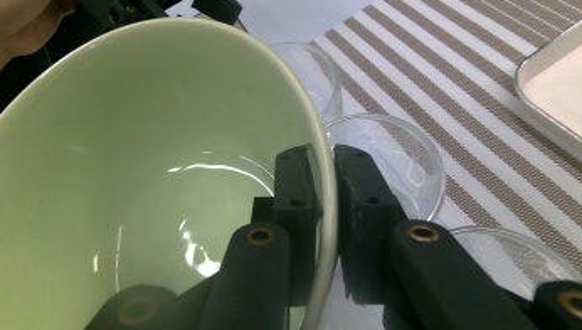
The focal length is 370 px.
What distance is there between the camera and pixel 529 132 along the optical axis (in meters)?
0.25

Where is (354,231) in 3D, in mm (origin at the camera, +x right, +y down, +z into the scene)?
(14, 14, 80)

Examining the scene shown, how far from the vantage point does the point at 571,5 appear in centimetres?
29.3

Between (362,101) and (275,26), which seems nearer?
(362,101)

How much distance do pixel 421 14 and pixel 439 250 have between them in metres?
0.32

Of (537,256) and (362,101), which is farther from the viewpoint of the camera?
(362,101)

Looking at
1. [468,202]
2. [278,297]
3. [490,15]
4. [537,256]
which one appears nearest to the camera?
[278,297]

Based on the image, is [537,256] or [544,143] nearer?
[537,256]

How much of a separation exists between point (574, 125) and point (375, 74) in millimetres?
144

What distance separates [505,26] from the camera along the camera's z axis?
29.9 centimetres

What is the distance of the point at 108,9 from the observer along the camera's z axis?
0.24m

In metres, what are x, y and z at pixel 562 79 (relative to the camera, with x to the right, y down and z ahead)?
(0.197, -0.062, 0.262)

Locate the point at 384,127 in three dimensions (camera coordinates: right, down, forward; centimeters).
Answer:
(4.9, -2.0, 19.1)

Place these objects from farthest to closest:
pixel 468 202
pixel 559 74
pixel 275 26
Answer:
pixel 275 26 > pixel 559 74 > pixel 468 202

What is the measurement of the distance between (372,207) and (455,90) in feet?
0.80

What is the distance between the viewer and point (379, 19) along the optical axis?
13.31 inches

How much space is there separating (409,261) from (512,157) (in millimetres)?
224

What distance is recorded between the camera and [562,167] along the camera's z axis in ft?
0.77

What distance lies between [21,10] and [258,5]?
0.22 metres

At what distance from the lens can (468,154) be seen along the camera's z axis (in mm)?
256

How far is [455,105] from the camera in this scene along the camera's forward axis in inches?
10.88

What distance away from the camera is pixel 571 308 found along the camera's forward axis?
5.6 cm

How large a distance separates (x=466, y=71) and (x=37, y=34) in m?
0.33
